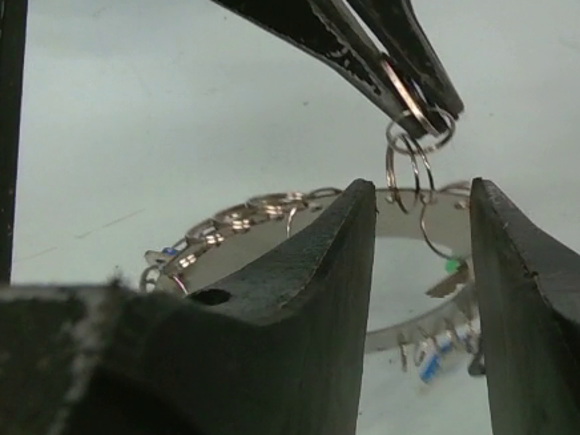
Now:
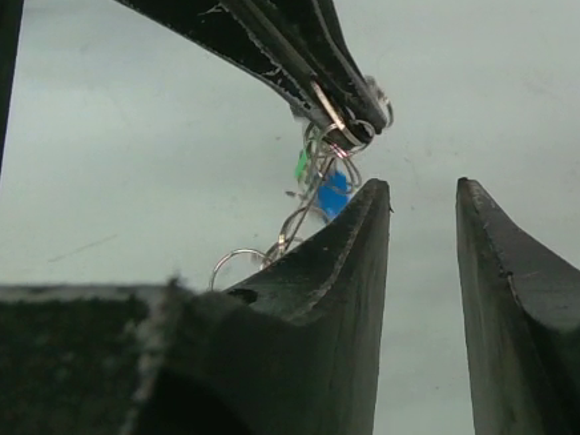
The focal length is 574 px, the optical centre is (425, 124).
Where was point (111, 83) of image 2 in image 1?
[127, 49]
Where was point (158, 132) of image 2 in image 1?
[181, 100]
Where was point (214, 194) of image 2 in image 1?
[243, 164]
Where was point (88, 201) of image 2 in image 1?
[112, 175]
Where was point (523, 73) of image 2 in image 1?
[556, 29]
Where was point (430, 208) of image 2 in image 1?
[468, 172]
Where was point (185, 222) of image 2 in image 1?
[214, 194]
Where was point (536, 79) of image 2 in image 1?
[570, 35]
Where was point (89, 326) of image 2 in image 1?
on the gripper
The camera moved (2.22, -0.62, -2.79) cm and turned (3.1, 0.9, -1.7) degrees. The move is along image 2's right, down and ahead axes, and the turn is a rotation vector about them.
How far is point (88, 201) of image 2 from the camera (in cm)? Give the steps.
In image 1: (112, 175)
Lens distortion: small
Corrected for the turn = (112, 175) rotated by (-3.1, -0.9, 1.7) degrees = (96, 197)
Parallax in x = 96 - 88 = 8 px, too small to triangulate
Estimated depth ≈ 40.6 cm
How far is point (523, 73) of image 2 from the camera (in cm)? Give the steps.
In image 1: (556, 29)
Lens distortion: small
Corrected for the turn = (556, 29) rotated by (-3.1, -0.9, 1.7) degrees = (548, 65)
Parallax in x = 548 - 523 = 25 px
Pixels from centre = 548 - 425 = 123 px
Depth = (focal length × move right - pixels from centre × move ahead) / parallax = (574 × 2.22 - 123 × (-2.79)) / 25 = (1274.28 - (-343.17)) / 25 = 1617.45 / 25 = 64.7 cm
